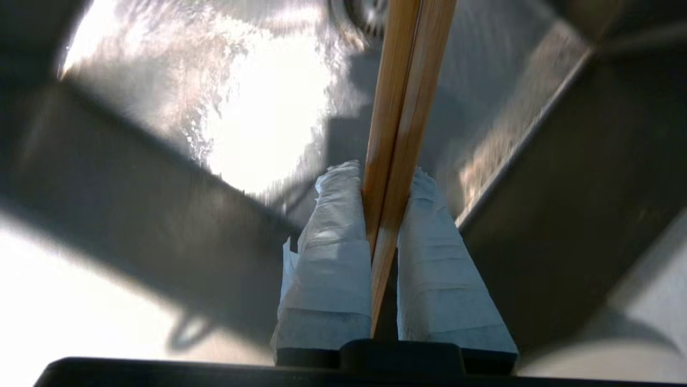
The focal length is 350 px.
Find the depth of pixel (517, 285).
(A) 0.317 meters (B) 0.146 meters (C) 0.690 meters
A
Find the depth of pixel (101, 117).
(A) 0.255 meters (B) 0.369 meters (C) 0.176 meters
B
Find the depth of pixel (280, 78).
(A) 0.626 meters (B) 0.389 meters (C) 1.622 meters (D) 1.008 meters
B
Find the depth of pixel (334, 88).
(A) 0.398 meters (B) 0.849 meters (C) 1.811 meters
A
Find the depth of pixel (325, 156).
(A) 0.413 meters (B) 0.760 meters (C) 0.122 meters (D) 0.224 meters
A
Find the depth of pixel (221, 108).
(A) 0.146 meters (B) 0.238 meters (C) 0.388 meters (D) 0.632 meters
C
